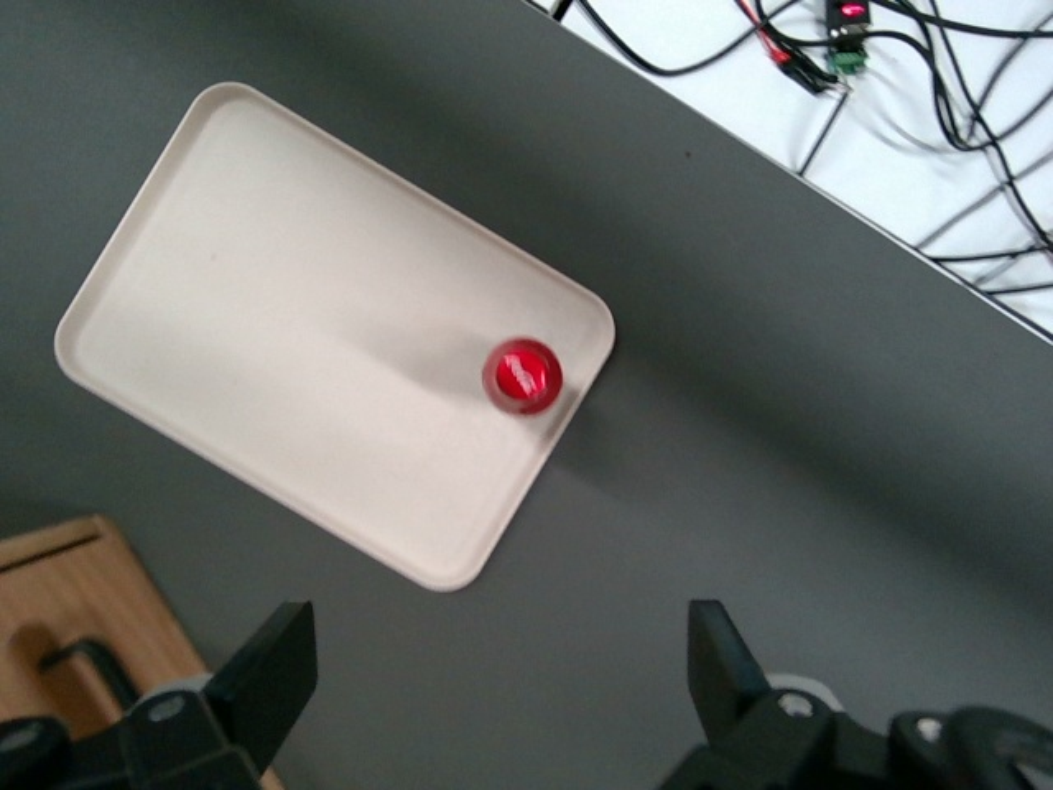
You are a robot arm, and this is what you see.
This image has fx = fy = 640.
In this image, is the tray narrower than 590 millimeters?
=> Yes.
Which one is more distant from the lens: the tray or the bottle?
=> The tray.
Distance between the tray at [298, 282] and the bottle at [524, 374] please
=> 235 millimeters.
